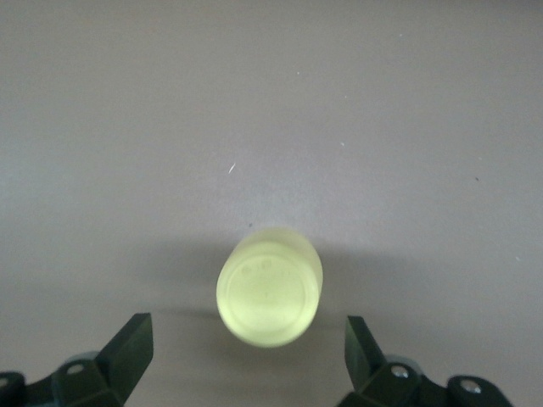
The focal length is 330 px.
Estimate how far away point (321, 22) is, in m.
0.27
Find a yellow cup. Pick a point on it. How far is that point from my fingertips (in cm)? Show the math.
Where the fingertips would meet: at (252, 324), depth: about 16.4 cm
Yellow cup: at (269, 287), depth: about 17.2 cm
Forward = object depth - fingertip depth = 17.2 - 16.4 = 0.8 cm
Right of the fingertips: about 0.9 cm
Down from the fingertips: about -1.7 cm
Distance = sqrt(forward^2 + right^2 + down^2) = sqrt(0.8^2 + 0.9^2 + (-1.7)^2) = 2.1 cm
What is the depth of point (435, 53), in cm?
26.6
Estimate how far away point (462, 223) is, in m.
0.25
